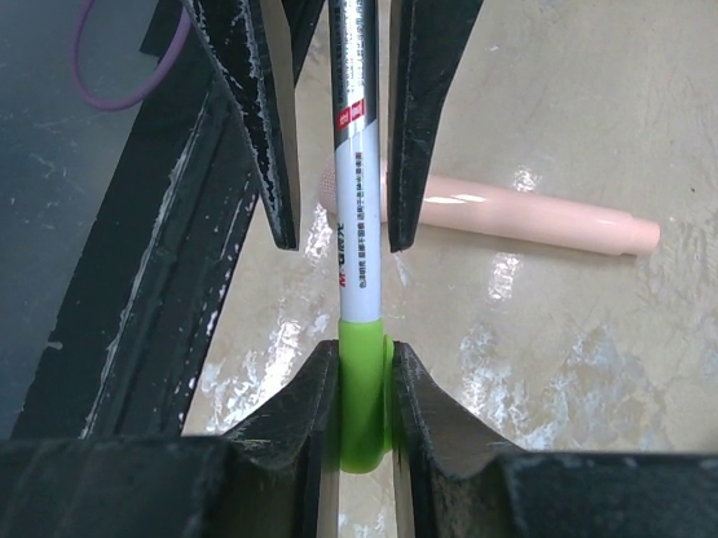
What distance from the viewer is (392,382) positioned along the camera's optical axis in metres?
0.118

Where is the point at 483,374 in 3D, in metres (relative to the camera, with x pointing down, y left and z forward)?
(0.073, -0.086, 0.348)

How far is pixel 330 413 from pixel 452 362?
10.40 inches

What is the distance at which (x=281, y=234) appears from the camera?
0.414ft

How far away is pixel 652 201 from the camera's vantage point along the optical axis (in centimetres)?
36.8

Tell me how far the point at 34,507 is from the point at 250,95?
0.293 feet

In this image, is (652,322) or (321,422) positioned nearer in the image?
(321,422)

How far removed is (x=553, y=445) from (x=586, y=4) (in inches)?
13.49

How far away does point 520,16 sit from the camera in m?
0.409

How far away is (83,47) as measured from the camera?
1.373 feet

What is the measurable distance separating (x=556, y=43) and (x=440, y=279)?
213mm

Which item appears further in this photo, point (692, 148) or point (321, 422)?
point (692, 148)

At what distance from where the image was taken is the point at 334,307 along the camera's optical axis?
0.366m

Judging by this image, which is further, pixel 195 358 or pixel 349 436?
pixel 195 358

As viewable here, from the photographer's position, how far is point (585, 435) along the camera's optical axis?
33.5 cm

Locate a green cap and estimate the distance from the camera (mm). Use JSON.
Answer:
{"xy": [365, 402], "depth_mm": 127}

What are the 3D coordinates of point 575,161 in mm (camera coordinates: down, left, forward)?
(-81, -162, 379)

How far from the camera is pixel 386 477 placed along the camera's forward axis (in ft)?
1.105
